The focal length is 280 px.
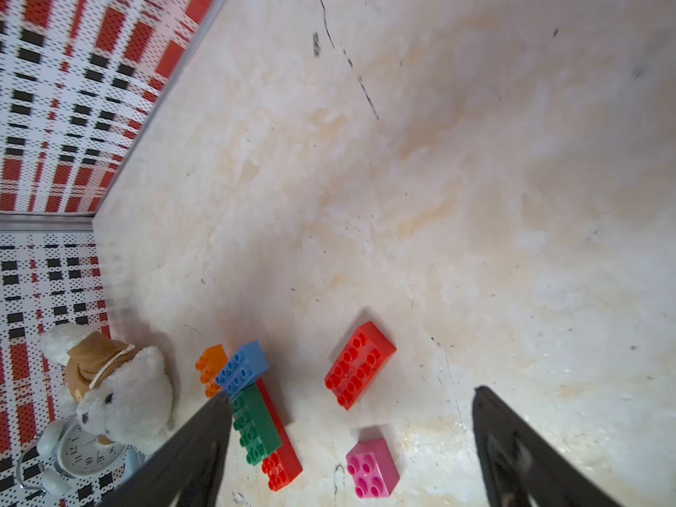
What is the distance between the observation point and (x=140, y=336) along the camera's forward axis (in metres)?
0.560

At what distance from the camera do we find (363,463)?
22.9 cm

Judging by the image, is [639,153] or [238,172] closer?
[639,153]

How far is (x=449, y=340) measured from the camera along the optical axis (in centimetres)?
20.6

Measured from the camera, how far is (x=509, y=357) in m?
0.183

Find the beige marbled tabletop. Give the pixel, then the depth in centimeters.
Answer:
(510,219), 17.9 centimeters

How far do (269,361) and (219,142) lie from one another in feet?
0.871

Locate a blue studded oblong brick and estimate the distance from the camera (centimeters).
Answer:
[242,367], 29.1 centimeters

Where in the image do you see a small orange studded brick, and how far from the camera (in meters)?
[211, 369], 0.336 meters

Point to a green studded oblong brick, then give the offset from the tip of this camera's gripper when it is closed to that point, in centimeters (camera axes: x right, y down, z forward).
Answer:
(254, 424), offset (-8.7, 11.1, 19.4)

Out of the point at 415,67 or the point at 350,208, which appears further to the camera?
the point at 350,208

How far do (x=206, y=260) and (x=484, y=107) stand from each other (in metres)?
0.368

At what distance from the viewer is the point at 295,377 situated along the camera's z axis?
1.007ft

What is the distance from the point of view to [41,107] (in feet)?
1.544

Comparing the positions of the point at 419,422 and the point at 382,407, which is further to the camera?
the point at 382,407

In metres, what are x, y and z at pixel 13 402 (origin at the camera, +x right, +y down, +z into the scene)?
(-0.647, 0.278, 0.592)

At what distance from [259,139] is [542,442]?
0.334 m

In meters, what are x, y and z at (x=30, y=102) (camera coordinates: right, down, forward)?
(-0.482, -0.221, 0.457)

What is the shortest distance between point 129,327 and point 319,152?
22.60 inches

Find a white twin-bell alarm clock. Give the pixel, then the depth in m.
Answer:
(74, 452), 0.513 m

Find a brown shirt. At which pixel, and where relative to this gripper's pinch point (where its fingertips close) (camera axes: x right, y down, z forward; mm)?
(94, 358), offset (-397, 109, 378)

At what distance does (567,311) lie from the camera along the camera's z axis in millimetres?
164

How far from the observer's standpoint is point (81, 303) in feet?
2.334
